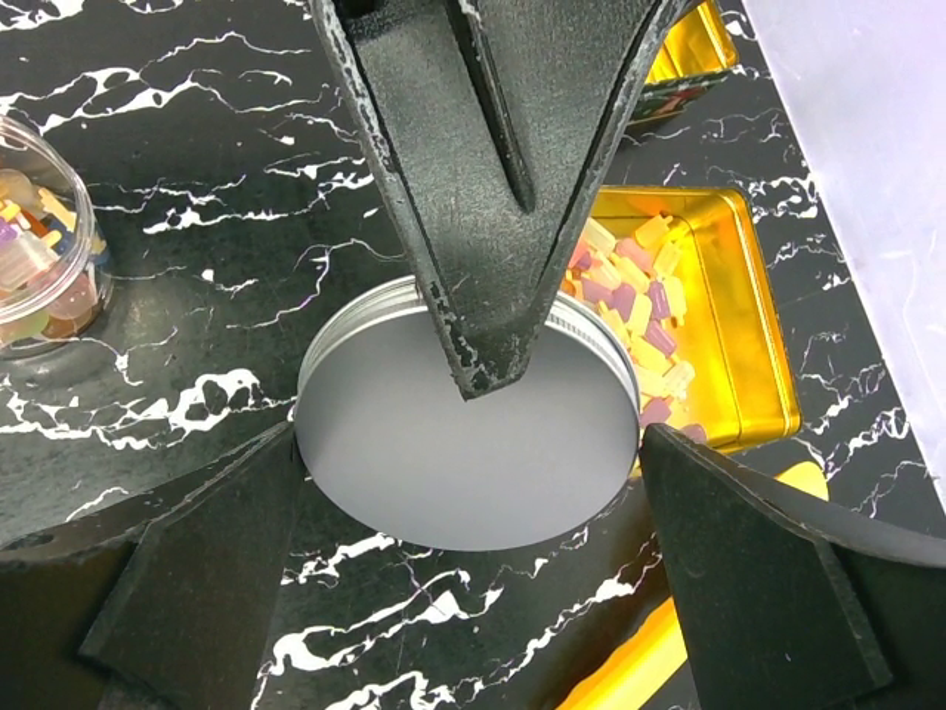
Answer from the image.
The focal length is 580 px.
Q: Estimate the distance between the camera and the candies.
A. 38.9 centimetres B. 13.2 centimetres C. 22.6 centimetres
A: A
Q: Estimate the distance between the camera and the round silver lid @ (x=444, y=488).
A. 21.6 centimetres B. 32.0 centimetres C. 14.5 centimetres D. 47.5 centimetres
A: C
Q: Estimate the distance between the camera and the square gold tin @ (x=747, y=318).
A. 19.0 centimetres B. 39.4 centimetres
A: B
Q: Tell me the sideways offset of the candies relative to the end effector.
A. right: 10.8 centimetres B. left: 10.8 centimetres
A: A
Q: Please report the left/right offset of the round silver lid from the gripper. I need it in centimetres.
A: Left: 0.7 centimetres.
